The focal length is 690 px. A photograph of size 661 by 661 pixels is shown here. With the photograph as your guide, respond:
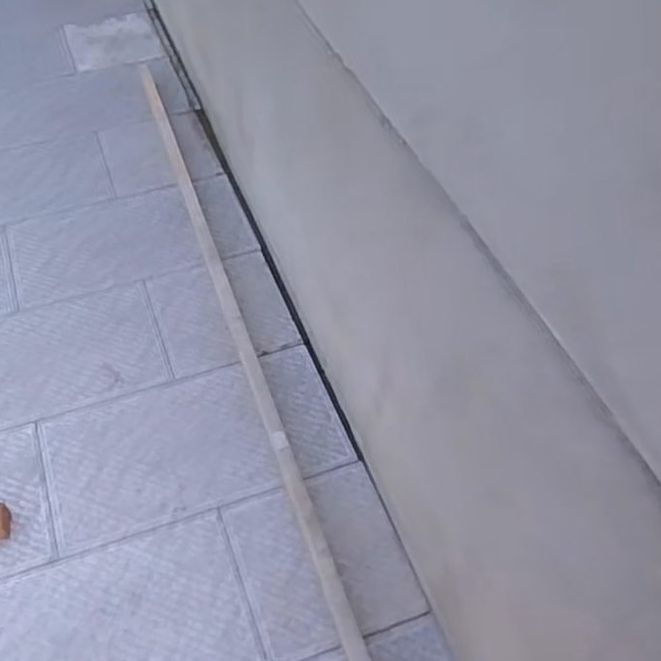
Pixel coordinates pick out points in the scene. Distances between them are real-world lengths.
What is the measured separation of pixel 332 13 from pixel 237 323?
75.6 centimetres

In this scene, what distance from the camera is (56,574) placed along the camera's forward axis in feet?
3.948

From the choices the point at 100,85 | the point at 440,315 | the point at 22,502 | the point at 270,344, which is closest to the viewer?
the point at 440,315

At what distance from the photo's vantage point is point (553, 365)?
0.671 meters

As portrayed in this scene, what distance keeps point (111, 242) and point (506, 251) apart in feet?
4.062

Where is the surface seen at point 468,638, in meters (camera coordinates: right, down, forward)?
(0.215, 0.488, 1.124)

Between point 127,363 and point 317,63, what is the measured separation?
30.64 inches

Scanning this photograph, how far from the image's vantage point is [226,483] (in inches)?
52.85

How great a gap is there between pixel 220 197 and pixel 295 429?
70.3 centimetres

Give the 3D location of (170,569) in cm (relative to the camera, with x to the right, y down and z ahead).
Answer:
(-29.2, 43.4, 123.0)

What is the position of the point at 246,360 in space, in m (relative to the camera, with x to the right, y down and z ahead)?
(-0.181, 0.064, 1.462)

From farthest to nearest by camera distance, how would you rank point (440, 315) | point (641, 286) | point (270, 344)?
point (270, 344) > point (440, 315) > point (641, 286)

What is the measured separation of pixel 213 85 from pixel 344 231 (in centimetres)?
90.6

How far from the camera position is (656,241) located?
50.9 centimetres

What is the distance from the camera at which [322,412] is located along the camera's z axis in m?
1.459

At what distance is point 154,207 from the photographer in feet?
5.744

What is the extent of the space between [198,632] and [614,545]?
774 millimetres

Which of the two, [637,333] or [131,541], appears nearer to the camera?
[637,333]

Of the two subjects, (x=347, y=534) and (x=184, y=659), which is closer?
(x=184, y=659)

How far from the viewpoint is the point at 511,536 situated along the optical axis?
2.907 ft

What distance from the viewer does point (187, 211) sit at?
1.731 m

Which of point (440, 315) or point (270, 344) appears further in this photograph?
point (270, 344)

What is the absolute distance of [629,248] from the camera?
0.534m
